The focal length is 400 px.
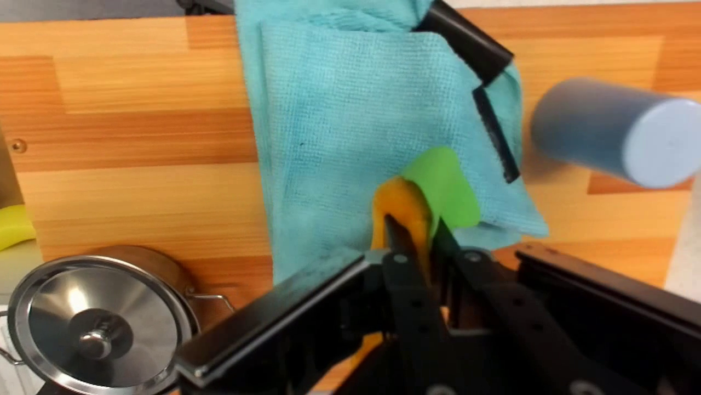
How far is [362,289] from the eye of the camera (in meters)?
0.120

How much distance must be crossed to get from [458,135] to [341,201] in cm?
7.2

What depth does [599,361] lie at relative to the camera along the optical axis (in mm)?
105

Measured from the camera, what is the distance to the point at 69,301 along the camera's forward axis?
0.217 m

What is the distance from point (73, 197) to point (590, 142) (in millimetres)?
272

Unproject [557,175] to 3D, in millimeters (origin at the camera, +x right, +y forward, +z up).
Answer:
(121, 238, 14)

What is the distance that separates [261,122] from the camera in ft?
0.702

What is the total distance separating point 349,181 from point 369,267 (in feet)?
0.330

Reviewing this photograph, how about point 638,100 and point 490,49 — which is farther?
point 490,49

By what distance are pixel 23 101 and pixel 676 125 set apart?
1.011 feet

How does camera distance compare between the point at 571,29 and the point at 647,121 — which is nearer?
the point at 647,121

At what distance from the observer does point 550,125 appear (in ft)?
0.689

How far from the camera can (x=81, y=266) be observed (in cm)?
21.0

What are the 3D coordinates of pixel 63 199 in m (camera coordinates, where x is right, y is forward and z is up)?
(-0.164, 0.229, 0.000)

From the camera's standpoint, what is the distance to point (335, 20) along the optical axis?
0.202 metres

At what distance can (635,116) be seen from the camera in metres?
0.163

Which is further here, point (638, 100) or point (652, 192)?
point (652, 192)

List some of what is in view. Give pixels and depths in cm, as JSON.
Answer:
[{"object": "folded teal cloth", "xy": [350, 109], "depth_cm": 21.2}, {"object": "lidded stainless-steel pot", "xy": [109, 306], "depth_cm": 21.8}, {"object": "soft carrot plushie", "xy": [403, 195], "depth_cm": 16.2}]
